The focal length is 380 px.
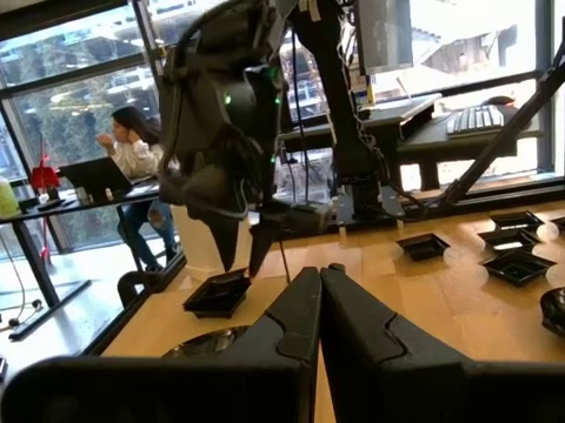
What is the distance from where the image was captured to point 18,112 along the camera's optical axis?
331.5cm

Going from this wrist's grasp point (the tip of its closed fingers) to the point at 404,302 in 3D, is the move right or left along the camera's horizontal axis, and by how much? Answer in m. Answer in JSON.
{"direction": "right", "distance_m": 0.141}

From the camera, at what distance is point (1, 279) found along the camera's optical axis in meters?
3.038

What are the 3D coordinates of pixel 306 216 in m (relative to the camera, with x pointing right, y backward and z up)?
(0.025, -0.390, -0.005)

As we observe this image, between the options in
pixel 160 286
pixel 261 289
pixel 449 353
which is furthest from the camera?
pixel 160 286

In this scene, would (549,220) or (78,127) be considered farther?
(78,127)

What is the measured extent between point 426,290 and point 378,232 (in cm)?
22.5

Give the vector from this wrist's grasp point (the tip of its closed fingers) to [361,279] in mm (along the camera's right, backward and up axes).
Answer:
(105, -443, -78)

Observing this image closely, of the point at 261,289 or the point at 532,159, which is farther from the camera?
the point at 532,159

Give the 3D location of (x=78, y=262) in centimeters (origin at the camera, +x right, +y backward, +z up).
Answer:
(-184.8, -343.9, -46.4)

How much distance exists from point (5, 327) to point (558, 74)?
9.758 feet

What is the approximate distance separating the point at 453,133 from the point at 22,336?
2.557m

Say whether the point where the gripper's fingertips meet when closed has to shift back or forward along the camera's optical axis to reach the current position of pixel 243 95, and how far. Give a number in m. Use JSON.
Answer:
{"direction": "forward", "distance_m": 0.215}

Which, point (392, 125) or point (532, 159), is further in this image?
point (392, 125)

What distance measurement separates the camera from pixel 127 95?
10.610 ft

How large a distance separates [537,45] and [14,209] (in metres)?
3.735

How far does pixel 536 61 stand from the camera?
9.578 feet

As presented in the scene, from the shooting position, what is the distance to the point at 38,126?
10.974 feet

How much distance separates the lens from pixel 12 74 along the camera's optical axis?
3.230 m

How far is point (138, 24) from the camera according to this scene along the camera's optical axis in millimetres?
3079

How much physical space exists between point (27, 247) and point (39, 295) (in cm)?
43.7

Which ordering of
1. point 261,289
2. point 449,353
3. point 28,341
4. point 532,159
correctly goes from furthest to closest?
point 28,341 → point 532,159 → point 261,289 → point 449,353

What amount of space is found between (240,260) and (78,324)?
6.957ft

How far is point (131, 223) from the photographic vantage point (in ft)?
8.384

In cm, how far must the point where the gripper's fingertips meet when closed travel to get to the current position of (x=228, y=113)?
23.2

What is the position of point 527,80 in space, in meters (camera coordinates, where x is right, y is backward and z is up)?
(1.922, -2.951, 1.027)

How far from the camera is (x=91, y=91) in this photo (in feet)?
10.639
